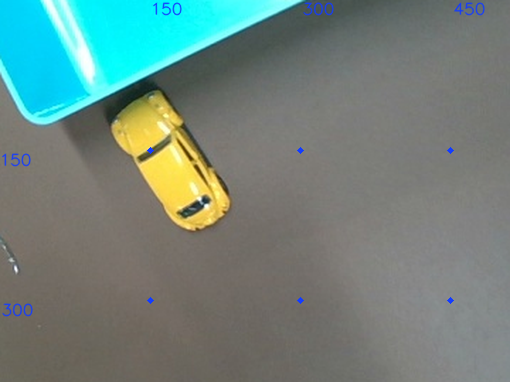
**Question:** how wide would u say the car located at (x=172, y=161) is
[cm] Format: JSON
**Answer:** {"result_cm": 4.5}

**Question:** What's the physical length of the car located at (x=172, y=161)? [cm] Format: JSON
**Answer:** {"result_cm": 10.8}

